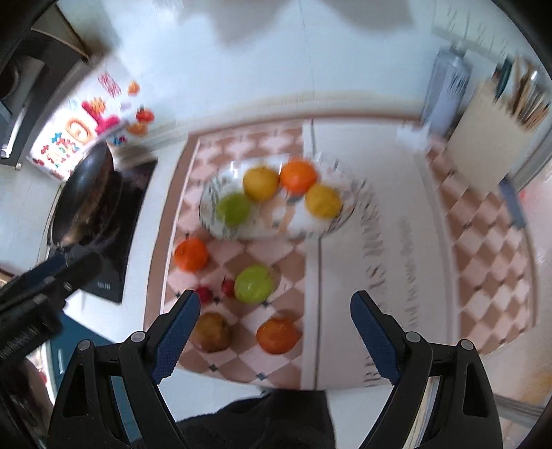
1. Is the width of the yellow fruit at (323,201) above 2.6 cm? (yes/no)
yes
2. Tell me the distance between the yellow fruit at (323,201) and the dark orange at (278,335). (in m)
0.194
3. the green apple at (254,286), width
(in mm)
57
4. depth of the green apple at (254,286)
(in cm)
28.6
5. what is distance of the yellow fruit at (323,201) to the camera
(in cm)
29.9
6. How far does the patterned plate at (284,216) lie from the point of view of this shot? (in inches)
14.0
